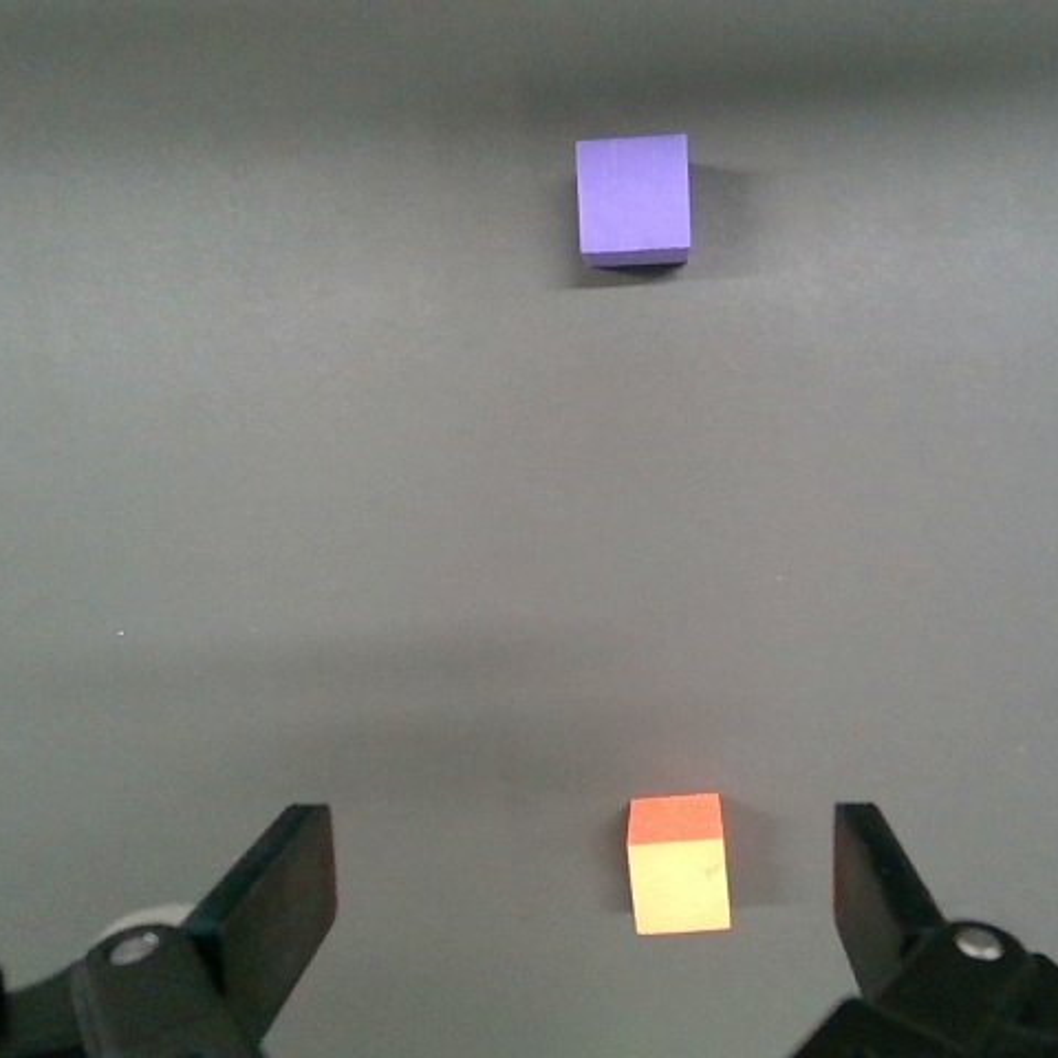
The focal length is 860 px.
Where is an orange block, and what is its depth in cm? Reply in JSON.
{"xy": [673, 832], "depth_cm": 54.4}
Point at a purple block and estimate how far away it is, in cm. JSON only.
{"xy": [633, 181], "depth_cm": 46.6}
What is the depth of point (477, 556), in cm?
56.7
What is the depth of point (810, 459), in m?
0.546
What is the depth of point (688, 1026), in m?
0.618
